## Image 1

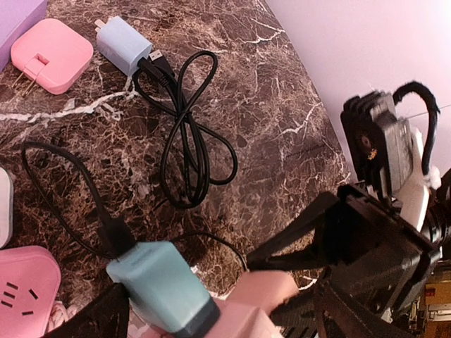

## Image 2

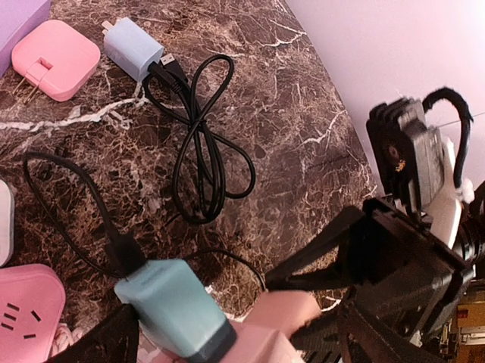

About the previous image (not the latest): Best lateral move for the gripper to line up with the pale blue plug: left.
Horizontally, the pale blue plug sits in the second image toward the left.
